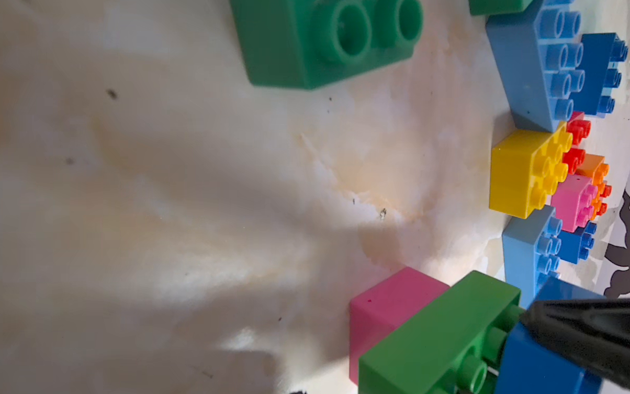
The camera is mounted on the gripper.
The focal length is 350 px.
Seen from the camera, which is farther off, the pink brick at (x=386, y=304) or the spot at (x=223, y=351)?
pink brick at (x=386, y=304)
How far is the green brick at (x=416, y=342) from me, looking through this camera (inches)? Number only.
3
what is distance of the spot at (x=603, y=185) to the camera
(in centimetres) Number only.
25
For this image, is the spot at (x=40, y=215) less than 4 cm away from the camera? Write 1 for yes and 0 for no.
0
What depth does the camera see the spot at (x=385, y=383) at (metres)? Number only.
0.08
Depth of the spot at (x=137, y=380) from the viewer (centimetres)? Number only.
7
